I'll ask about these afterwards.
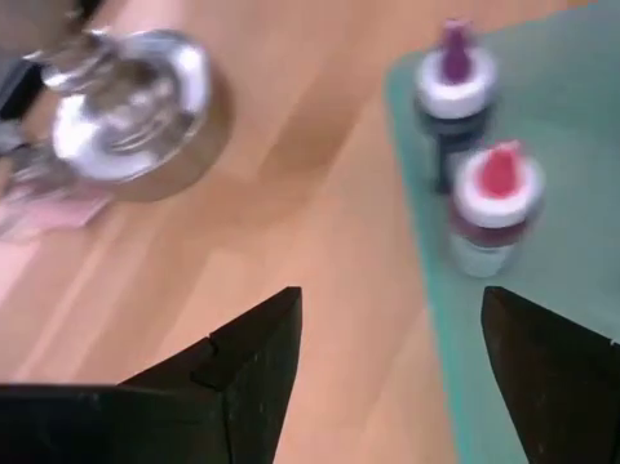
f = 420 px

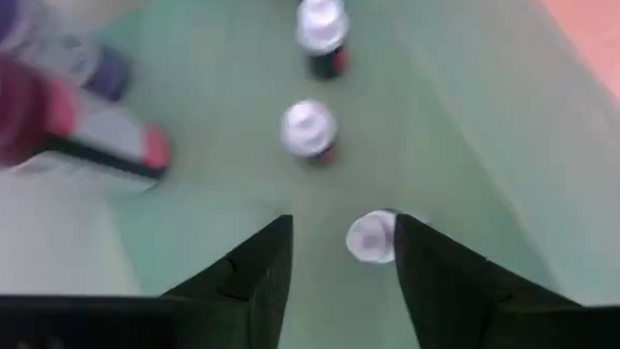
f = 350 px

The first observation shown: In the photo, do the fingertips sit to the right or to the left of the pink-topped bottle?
Left.
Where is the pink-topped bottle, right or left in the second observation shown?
Left.
